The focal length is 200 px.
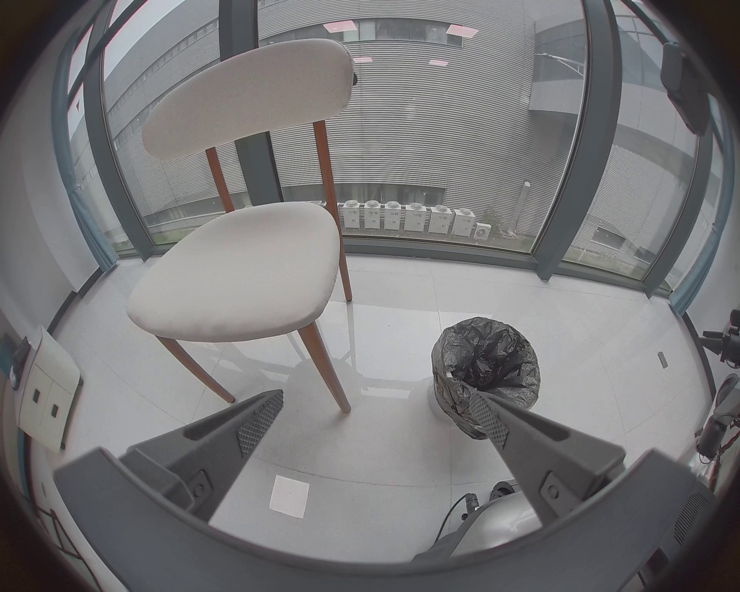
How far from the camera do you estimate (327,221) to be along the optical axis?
34.3cm

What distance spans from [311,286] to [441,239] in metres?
0.874

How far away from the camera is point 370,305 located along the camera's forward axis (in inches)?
29.99

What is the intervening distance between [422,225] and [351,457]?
934 millimetres

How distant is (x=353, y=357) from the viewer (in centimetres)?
61.8

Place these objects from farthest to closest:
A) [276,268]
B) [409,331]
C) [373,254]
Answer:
[373,254]
[409,331]
[276,268]

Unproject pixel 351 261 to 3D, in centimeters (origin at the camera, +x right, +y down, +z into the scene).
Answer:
(-9.0, -15.8, 94.6)

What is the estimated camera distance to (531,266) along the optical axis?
902mm

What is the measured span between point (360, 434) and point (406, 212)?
2.859 feet

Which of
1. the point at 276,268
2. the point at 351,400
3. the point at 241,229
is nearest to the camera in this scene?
the point at 276,268

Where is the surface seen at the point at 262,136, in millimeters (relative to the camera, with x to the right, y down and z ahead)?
(-431, -632, 603)

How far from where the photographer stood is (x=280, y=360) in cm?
60.0

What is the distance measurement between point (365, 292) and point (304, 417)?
499mm

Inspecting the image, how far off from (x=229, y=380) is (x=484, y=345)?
2.471 ft

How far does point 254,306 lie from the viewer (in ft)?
0.687

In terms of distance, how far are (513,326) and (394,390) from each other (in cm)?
53.3

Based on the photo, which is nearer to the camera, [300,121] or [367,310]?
[300,121]

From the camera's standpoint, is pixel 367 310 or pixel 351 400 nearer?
pixel 351 400

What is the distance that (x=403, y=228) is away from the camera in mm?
929

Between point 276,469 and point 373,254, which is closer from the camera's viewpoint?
point 276,469

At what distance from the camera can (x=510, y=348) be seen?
0.392 meters

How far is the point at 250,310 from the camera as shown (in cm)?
20.5

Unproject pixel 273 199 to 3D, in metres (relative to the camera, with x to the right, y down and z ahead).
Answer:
(-0.443, -0.435, 0.799)
